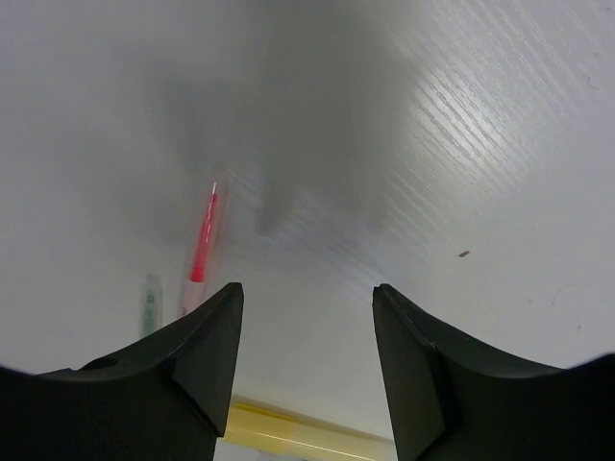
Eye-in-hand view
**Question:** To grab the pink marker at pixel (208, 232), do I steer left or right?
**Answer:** left

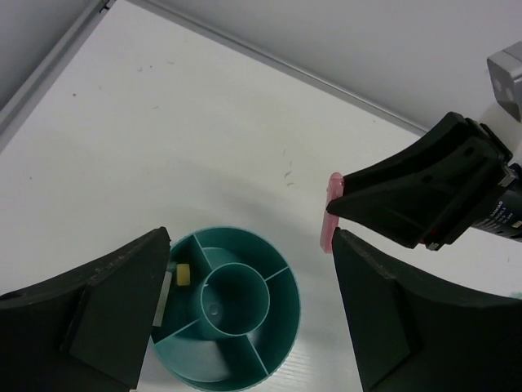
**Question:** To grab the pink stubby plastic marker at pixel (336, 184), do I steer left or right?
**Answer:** right

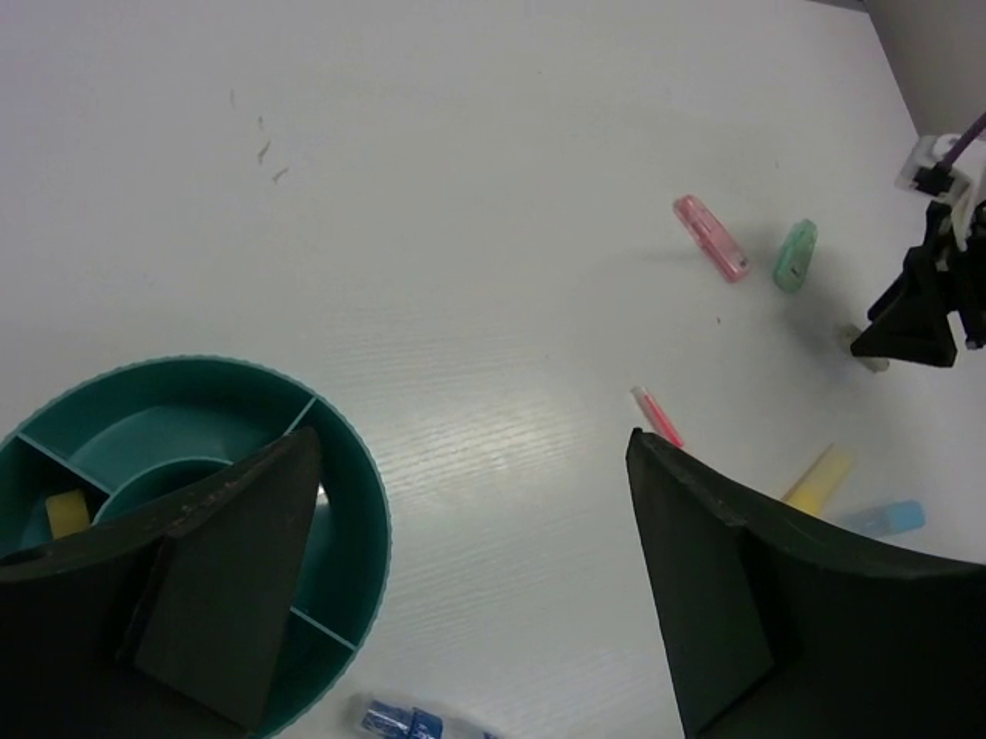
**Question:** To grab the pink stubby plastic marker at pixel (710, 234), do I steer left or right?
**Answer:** right

